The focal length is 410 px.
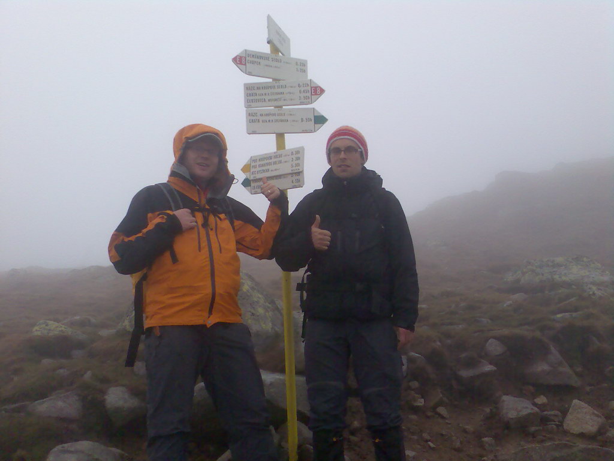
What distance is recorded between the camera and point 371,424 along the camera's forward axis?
3998 millimetres

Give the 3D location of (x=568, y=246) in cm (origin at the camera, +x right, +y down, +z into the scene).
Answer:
(2092, 127, 3284)

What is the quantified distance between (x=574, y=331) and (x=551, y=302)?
560 centimetres

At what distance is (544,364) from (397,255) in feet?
15.9

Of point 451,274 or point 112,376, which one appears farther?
point 451,274

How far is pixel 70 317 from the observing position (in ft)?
50.5

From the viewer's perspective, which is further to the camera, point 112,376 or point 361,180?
point 112,376

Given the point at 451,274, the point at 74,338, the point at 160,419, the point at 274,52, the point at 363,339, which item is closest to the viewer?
the point at 160,419

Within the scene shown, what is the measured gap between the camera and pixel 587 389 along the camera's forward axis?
22.5 ft

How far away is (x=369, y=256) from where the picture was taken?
4.39 m

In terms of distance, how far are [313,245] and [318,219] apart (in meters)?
0.32

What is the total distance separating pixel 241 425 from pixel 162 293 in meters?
1.45

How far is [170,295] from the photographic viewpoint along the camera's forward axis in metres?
3.88

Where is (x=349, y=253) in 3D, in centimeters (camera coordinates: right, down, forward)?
(46, 24, 441)

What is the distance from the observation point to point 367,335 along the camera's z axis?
4184 mm

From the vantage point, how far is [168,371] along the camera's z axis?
12.0ft

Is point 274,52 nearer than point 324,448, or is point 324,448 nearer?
point 324,448

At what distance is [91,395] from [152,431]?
2933 millimetres

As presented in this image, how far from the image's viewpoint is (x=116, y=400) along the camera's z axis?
227 inches

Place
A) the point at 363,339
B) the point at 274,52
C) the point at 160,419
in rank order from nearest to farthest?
the point at 160,419, the point at 363,339, the point at 274,52

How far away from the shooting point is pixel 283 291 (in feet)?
17.3

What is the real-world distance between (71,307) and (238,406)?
60.5 ft

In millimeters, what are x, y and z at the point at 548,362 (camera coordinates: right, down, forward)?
(4361, 2372, 7391)
